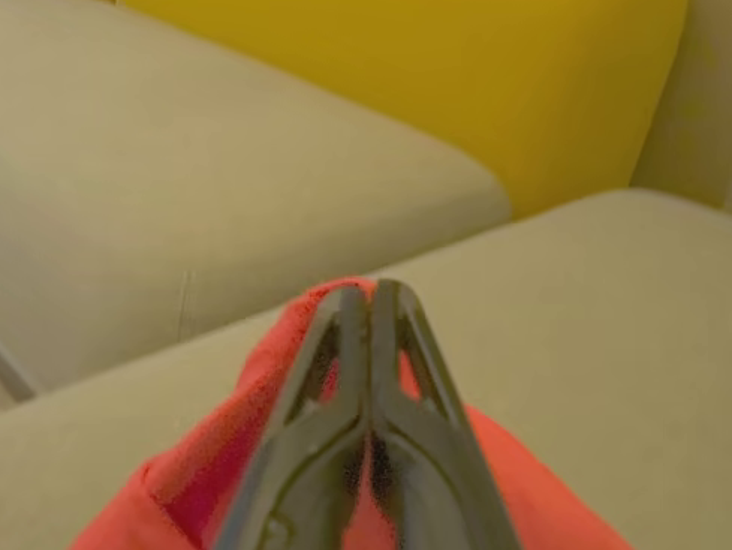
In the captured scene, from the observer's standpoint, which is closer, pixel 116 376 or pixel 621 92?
pixel 116 376

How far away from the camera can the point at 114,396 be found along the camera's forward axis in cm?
43.5

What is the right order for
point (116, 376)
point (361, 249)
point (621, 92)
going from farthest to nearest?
1. point (621, 92)
2. point (361, 249)
3. point (116, 376)

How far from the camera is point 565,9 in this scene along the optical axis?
0.910 metres

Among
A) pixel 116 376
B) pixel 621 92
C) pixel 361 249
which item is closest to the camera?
pixel 116 376

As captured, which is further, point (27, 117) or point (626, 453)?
point (27, 117)

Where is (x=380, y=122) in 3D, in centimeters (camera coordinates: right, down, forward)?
(2.0, -19.3, 93.8)

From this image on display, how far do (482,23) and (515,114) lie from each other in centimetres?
13.2

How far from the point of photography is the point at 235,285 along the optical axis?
25.73 inches

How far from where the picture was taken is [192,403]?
1.422ft

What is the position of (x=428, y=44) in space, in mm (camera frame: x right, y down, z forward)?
(91, -328, 1043)

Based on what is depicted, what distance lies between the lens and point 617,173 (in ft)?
3.505

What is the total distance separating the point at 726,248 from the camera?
75.5 cm

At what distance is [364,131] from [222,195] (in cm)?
25.0

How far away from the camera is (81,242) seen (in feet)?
2.249

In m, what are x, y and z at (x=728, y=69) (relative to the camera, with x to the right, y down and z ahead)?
(0.507, -0.285, 1.019)

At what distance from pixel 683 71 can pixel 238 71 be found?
646 mm

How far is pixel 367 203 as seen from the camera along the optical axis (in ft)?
2.498

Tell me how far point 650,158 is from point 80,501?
3.292 feet

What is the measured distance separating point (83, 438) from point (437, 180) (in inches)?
20.76

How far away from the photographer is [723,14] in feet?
3.285

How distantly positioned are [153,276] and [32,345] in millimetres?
235
